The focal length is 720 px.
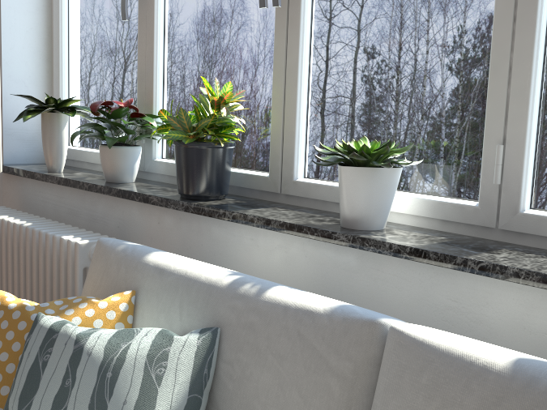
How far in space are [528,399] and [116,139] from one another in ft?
5.88

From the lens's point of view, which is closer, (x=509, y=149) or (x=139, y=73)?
(x=509, y=149)

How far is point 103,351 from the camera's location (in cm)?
153

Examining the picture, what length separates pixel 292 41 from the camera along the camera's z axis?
2188 millimetres

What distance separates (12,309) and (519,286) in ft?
3.91

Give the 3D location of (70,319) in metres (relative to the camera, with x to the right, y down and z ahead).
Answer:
(-0.48, 0.28, 1.75)

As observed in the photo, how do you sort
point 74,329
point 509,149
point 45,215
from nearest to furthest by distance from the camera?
point 74,329, point 509,149, point 45,215

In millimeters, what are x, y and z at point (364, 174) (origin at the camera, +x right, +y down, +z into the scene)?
(226, -76, 1781)

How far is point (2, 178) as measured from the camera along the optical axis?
122 inches

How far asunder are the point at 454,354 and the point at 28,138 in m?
2.55

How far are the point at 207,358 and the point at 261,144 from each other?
100 cm

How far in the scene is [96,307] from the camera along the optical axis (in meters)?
1.77

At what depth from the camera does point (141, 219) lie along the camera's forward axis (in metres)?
2.46

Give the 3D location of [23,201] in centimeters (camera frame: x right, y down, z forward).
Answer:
(-105, -1, 309)

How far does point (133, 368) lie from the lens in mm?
1497

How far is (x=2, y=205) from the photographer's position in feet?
10.2

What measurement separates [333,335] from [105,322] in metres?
0.64

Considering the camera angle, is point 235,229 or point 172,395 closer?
point 172,395

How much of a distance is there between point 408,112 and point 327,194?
35 centimetres

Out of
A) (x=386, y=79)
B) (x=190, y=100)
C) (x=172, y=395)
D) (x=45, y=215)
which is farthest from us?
(x=45, y=215)

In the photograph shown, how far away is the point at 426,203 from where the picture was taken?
1868 millimetres

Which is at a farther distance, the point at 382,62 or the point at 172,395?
the point at 382,62

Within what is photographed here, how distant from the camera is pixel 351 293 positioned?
179 cm
